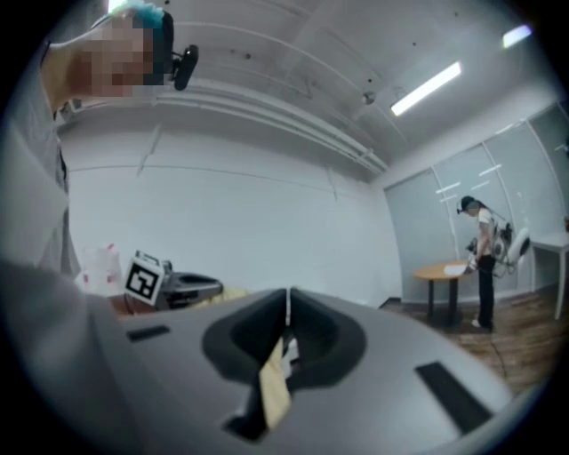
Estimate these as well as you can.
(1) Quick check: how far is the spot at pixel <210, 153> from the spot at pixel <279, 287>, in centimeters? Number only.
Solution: 164.3
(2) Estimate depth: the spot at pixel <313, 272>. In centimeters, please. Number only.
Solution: 147.9
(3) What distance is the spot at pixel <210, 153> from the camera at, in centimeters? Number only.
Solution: 128.6
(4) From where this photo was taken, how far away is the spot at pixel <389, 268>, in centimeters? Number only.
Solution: 226.8
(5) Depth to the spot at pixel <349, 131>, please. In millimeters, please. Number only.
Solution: 2266
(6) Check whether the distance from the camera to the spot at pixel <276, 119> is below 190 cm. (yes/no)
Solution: yes
